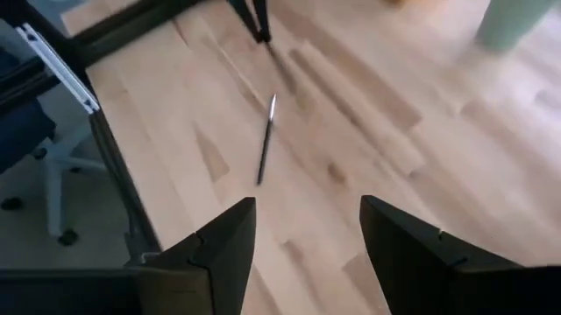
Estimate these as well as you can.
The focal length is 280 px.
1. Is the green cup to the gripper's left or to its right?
right
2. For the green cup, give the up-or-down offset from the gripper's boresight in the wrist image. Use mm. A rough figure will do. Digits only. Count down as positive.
-101
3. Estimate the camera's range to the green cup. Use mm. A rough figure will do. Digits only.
369
